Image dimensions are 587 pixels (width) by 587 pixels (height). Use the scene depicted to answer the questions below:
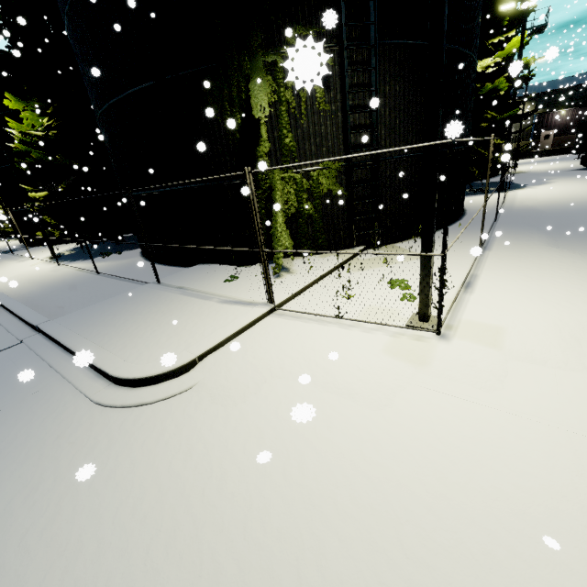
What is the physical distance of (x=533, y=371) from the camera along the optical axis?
4.20 meters

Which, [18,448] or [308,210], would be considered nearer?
[18,448]

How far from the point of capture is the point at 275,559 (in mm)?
2555

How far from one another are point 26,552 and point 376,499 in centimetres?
346

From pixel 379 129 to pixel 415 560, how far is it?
10283 mm

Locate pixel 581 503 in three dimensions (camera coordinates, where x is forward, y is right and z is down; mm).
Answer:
(2635, 2589, 1890)

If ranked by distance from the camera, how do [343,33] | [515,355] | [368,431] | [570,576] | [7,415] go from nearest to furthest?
1. [570,576]
2. [368,431]
3. [515,355]
4. [7,415]
5. [343,33]

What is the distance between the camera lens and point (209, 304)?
7.43 meters

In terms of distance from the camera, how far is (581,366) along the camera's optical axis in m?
4.15

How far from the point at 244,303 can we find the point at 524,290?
20.3 ft

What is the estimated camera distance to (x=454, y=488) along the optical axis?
2.89 metres

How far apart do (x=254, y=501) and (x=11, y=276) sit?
62.1ft

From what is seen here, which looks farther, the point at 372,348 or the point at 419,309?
the point at 419,309

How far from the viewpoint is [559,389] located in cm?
384

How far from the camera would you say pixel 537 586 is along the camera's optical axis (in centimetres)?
219

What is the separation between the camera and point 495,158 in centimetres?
1803

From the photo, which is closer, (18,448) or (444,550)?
(444,550)

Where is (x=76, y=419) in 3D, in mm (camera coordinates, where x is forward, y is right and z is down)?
(4535, -3352, 1949)

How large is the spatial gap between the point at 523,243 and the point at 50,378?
1267 centimetres

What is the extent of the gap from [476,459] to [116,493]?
13.0 ft

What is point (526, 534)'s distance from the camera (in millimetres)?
2486

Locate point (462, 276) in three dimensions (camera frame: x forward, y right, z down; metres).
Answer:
(7.33, 4.23, -0.42)

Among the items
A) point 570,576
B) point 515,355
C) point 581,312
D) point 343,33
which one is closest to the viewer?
point 570,576
